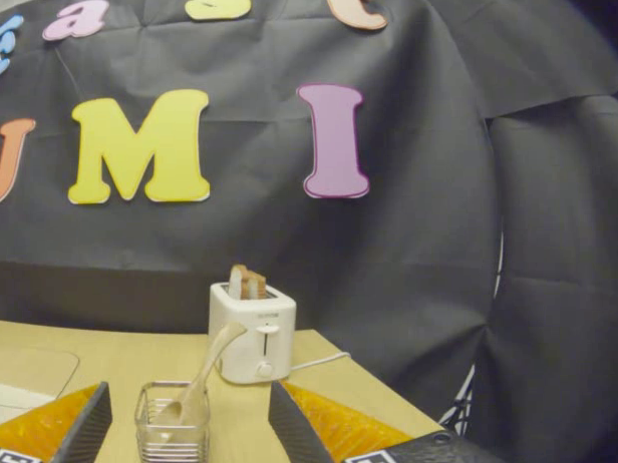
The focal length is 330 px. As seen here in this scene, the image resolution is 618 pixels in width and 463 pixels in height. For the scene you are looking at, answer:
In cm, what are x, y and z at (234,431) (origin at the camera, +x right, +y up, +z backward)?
(-7.0, -27.6, -33.0)

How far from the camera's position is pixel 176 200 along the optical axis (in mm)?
681

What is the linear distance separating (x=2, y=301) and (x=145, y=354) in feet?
1.574

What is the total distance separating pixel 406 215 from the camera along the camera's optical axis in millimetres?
787

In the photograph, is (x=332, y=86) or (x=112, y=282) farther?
(x=332, y=86)

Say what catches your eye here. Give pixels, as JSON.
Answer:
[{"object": "boxy white toaster", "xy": [254, 331]}, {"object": "wooden spoon", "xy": [200, 374]}, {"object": "small wire-and-glass chopstick holder", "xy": [171, 439]}]

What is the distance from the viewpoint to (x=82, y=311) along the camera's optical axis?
62.7cm

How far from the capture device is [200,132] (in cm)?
69.7

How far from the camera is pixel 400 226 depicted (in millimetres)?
786

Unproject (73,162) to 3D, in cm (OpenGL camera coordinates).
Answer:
(-54.9, 21.5, -64.4)

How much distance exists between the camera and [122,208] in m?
0.660

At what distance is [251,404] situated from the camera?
16.21 inches

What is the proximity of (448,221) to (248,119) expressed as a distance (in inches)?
21.64

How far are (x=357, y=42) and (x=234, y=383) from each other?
37.67 inches

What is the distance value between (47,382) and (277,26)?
107.1cm

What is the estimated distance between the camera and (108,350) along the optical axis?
1.735 feet

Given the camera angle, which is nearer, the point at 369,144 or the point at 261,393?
the point at 261,393

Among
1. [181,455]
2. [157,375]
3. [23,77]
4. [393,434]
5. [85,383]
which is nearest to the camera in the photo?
[393,434]
